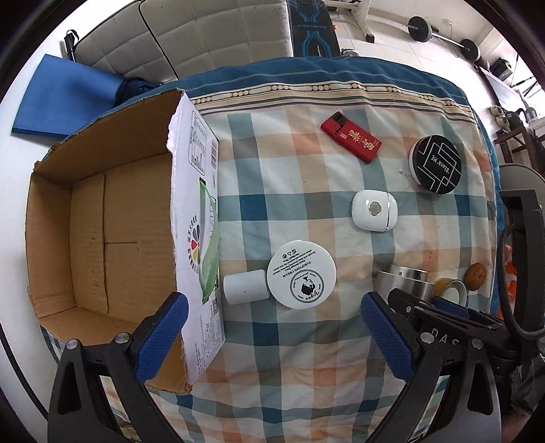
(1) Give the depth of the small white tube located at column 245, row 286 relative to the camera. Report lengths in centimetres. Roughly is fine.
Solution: 20 cm
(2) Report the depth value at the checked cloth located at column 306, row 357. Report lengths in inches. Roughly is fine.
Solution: 8 in
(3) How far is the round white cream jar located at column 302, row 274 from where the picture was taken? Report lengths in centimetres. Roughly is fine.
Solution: 19 cm
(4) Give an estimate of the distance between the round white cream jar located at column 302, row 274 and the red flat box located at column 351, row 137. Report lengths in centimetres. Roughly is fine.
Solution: 16 cm
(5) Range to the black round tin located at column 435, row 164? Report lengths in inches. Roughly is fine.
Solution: 7 in
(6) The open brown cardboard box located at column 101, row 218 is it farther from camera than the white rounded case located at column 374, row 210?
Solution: yep
